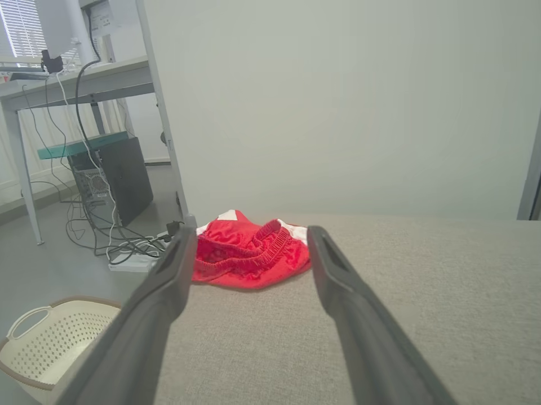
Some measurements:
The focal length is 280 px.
point-to-point distance the point at x=373, y=17–the point at x=324, y=389 (mm): 738
camera-to-point at x=415, y=103 distance (mm): 682
the point at x=280, y=146 observed depth (mm): 818
the point at x=373, y=17 distance from lens (mm): 639
closer to camera (the point at x=324, y=389 vs the point at x=536, y=16): point at x=324, y=389
the point at x=164, y=293 distance from lens (mm): 73
3D dist the point at x=415, y=103 to the point at x=536, y=16 (mm): 279
straight-line distance the point at x=164, y=293 to the point at x=455, y=99 (mm): 789
